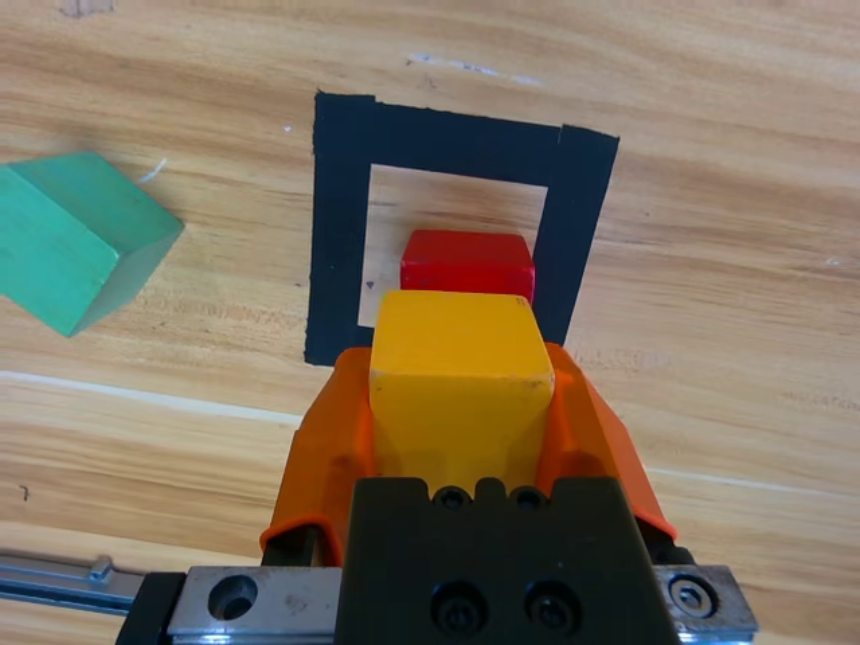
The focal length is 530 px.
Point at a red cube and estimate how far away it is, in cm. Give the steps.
Position in the image: (466, 262)
Edge pixels: (403, 255), (534, 270)
Apparent span = √((534 - 403)² + (270 - 255)²) = 132 px
Physical span ≈ 3.9 cm
Distance = focal length × physical span / apparent span = 530 × 3.9 / 132 = 15.7 cm
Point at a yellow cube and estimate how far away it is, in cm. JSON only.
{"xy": [460, 360], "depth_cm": 11.6}
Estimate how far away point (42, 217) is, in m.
0.156
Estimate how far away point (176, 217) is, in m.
0.196
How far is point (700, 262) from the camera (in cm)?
19.1
